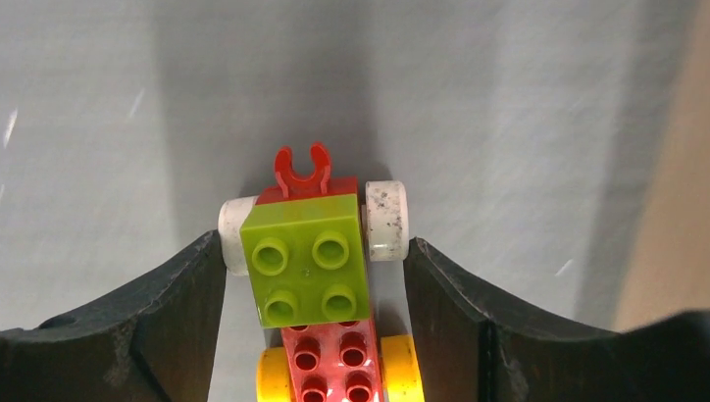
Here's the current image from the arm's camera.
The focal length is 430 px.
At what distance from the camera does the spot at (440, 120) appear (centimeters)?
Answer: 15.0 centimeters
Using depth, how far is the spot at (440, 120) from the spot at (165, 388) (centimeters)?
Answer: 11.6 centimeters
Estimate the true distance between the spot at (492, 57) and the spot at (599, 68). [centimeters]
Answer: 3.7 centimeters
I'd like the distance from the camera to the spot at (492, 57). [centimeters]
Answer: 14.4 centimeters
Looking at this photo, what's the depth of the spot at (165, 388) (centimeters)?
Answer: 8.7 centimeters
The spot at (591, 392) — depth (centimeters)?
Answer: 5.5 centimeters
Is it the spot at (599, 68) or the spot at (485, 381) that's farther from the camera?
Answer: The spot at (599, 68)
